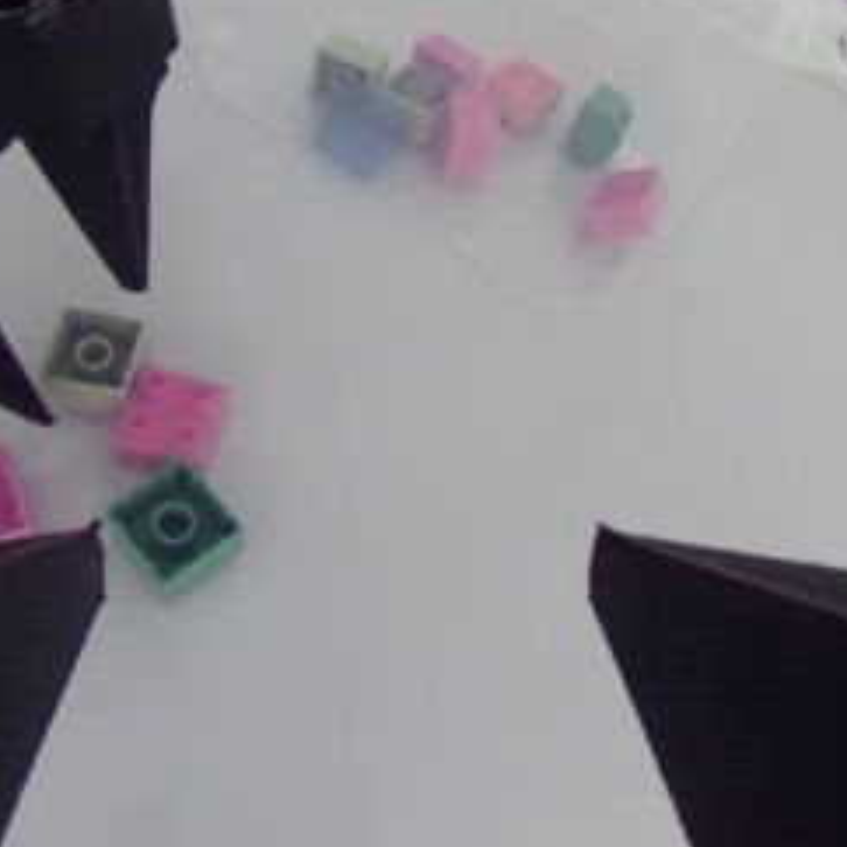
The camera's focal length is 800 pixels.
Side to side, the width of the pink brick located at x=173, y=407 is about 0.033 metres.
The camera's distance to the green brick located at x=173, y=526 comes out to 0.241 metres.
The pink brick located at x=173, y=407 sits 0.261 metres from the camera.
